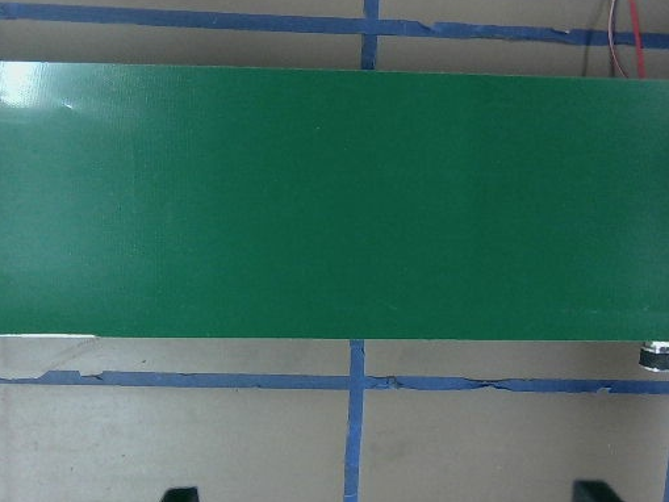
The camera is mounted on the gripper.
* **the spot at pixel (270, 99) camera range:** 33.8 cm.
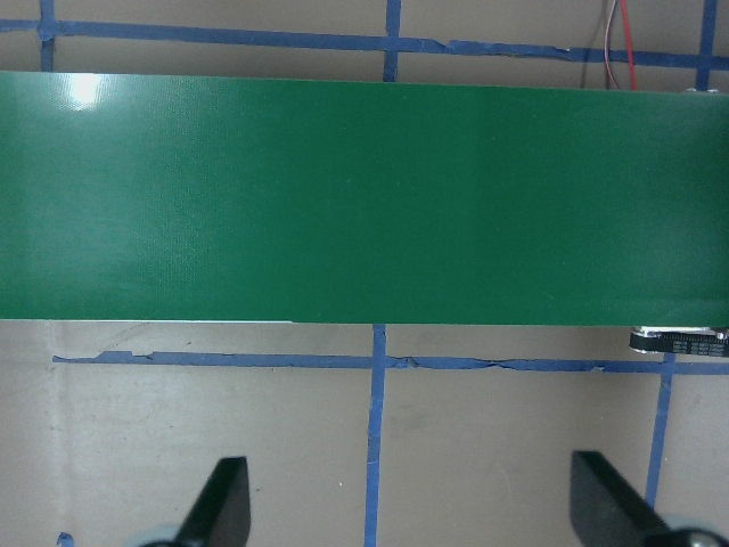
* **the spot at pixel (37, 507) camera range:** 42.8 cm.
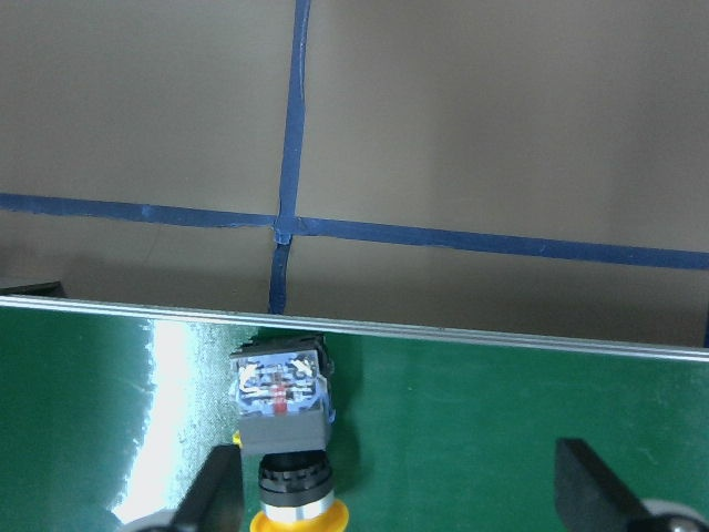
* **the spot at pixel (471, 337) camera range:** 22.2 cm.
